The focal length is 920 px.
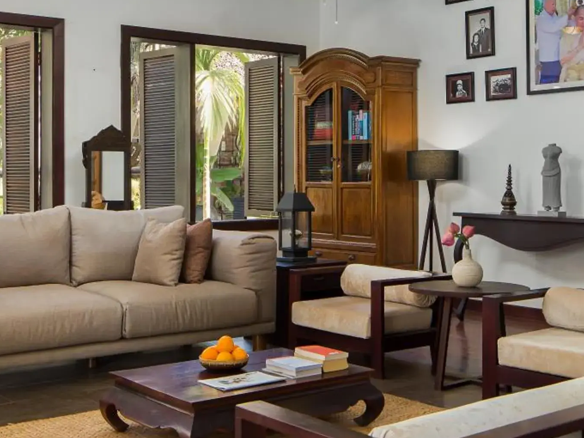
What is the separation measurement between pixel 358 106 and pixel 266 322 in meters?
2.68

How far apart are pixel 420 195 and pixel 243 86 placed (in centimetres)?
209

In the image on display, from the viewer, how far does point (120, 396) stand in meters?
3.78

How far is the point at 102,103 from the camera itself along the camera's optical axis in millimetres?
7264

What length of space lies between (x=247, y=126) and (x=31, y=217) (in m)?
3.49

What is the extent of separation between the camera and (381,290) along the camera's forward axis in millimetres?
4736

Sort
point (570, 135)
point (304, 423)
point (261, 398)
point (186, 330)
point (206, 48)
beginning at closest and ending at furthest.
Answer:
point (304, 423) < point (261, 398) < point (186, 330) < point (570, 135) < point (206, 48)

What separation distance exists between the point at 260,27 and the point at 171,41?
37.3 inches

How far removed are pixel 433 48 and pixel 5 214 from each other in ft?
12.0

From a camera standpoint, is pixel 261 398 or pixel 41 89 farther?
pixel 41 89

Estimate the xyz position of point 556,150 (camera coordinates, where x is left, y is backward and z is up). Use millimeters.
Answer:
(-1878, -6444, 491)

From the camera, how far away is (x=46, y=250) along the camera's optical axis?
210 inches

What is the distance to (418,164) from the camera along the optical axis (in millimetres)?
7217

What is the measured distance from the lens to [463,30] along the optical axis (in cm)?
727

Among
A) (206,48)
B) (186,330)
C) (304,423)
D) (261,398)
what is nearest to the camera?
(304,423)

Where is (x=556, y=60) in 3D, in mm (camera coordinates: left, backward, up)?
(-1935, -6601, 1157)

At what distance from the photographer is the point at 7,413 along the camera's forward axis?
14.1ft

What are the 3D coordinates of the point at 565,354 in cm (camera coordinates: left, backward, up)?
(-116, -389, -57)

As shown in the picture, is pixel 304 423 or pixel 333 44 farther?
pixel 333 44

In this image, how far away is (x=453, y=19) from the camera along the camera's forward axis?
289 inches

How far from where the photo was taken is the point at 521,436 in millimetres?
1933

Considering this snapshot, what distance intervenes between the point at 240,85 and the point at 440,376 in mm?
4676

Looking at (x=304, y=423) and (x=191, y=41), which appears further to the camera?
(x=191, y=41)
